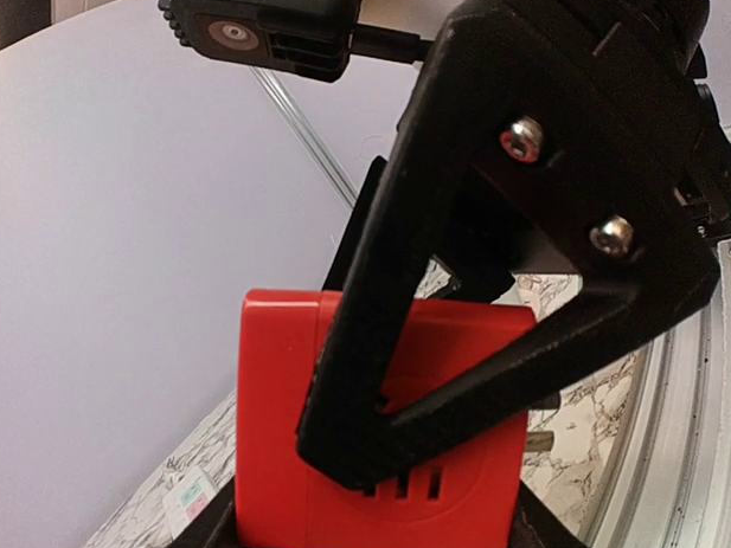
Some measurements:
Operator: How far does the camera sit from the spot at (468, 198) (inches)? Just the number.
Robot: 4.8
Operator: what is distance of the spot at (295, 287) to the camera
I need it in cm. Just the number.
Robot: 90.9
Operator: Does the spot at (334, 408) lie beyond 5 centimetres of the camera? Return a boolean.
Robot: true
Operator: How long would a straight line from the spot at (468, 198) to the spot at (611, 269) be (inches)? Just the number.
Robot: 2.6
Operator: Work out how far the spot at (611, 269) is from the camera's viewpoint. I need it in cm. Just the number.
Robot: 5.9
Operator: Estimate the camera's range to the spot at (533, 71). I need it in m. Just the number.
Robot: 0.048
